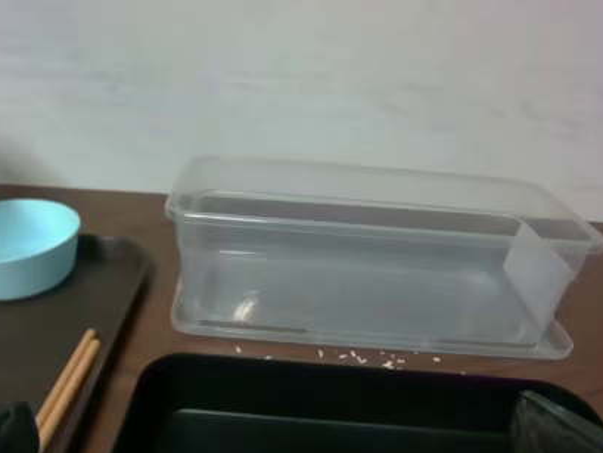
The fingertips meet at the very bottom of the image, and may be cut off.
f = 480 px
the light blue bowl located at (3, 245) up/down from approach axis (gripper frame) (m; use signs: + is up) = -0.096
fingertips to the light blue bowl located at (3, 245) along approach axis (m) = 0.332
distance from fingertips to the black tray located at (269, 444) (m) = 0.212
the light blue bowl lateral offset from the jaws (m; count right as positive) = -0.241
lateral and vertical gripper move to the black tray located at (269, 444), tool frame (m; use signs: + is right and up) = 0.003, -0.151
